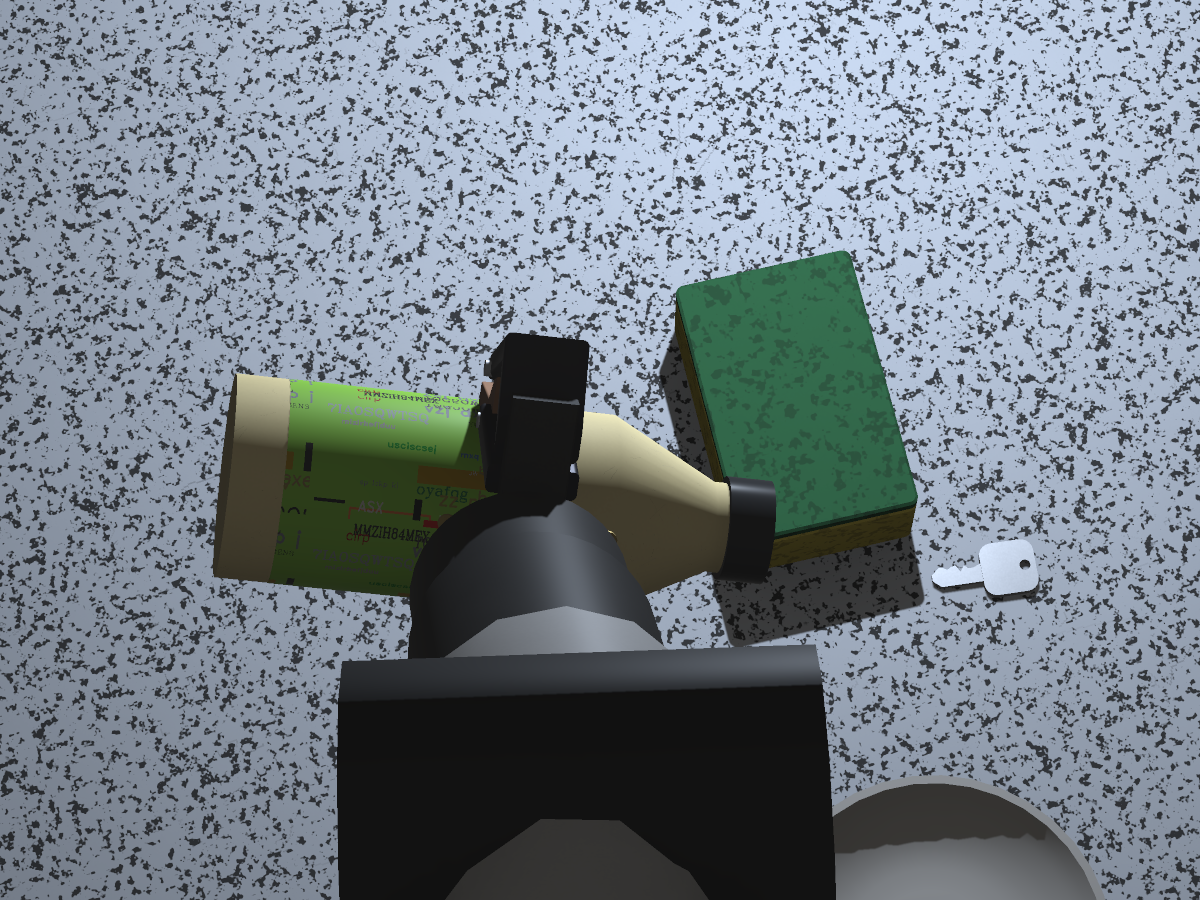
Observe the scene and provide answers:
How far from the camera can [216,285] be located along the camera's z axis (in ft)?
5.19

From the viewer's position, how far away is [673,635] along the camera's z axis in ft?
5.04

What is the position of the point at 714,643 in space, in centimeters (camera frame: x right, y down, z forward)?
(4.2, 7.1, 153.4)

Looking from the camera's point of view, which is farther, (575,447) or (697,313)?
(697,313)

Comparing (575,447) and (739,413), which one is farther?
(739,413)

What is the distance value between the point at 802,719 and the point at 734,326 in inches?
25.13

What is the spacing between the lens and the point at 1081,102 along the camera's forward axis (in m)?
1.61

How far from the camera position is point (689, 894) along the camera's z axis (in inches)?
34.75

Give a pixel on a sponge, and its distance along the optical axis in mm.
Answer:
[798,402], 1523 mm

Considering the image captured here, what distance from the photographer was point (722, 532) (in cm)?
118.3

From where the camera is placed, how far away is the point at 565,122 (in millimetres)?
1605

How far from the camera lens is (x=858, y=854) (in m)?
1.50

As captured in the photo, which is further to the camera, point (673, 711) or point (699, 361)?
point (699, 361)

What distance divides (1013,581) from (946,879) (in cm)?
11.6

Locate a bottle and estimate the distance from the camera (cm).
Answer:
(420, 462), 115.7 cm

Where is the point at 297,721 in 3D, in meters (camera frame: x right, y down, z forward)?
(-0.111, 0.099, 1.524)

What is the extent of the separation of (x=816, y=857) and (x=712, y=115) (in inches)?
29.47

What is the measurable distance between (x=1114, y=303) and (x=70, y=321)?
396mm

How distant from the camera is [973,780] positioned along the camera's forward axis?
1490mm
